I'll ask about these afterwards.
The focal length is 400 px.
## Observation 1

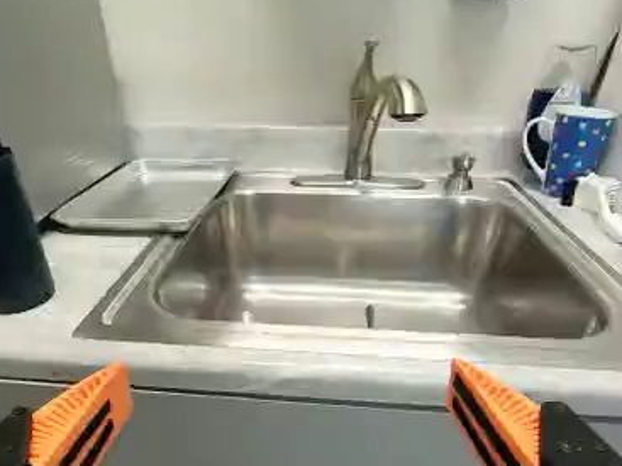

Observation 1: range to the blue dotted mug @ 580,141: 29 in.
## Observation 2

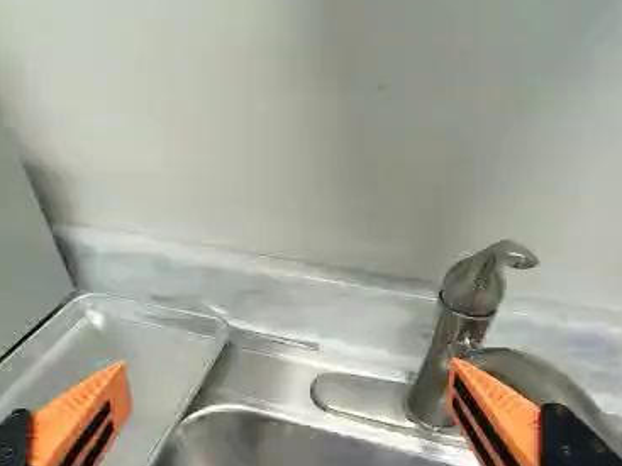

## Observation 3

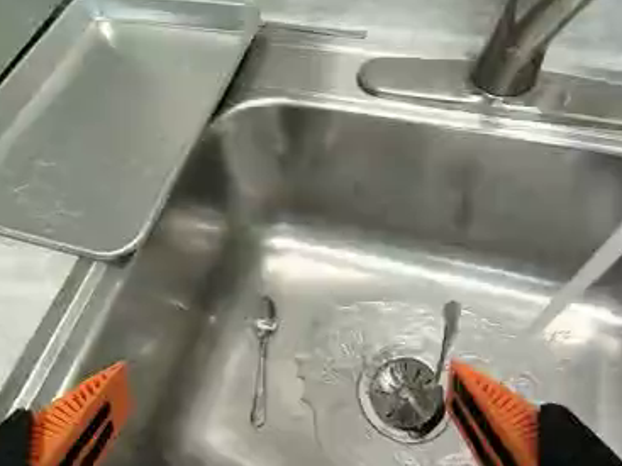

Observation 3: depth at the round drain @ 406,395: 19 in.
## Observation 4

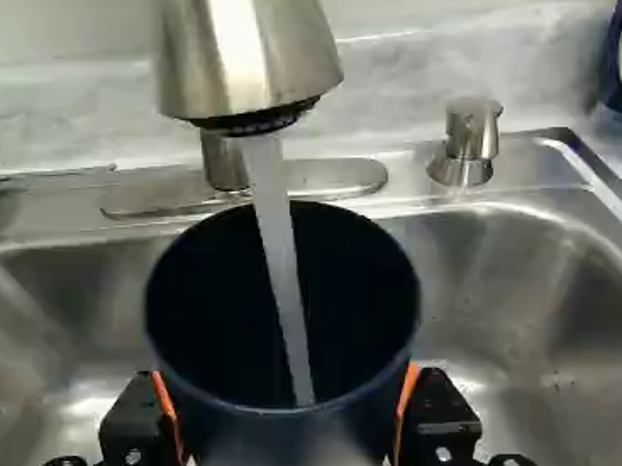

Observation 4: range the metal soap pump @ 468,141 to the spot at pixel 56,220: 15 in.
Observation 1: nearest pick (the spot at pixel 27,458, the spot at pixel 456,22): The spot at pixel 27,458.
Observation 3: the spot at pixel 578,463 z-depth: 4 in.
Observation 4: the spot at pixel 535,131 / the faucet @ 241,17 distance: 16 in.
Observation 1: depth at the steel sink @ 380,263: 33 in.
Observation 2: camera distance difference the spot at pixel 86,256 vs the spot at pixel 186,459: 6 in.
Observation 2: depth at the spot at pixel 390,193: 17 in.
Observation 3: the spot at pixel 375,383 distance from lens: 19 in.
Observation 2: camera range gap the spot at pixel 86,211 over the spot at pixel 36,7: 5 in.
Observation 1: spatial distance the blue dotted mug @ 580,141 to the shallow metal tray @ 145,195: 30 in.
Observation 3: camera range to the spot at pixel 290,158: 19 in.
